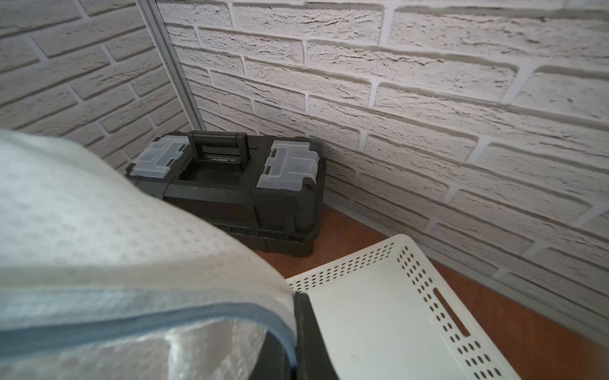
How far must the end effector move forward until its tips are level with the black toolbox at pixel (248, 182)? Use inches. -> Approximately 11.4 in.
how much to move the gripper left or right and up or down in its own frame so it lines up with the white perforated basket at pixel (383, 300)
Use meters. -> The sideways and vertical offset from the gripper's axis to the white perforated basket at pixel (383, 300) is 0.168 m right and 0.271 m down.
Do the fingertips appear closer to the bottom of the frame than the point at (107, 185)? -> Yes.
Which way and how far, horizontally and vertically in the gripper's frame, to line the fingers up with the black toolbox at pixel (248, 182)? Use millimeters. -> The sideways and vertical offset from the gripper's axis to the black toolbox at pixel (248, 182) is 86 mm left and 82 mm down.
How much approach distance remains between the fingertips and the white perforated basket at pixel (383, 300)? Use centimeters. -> 21.0 cm from the fingertips.
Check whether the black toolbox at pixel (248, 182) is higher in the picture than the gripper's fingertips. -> Yes.
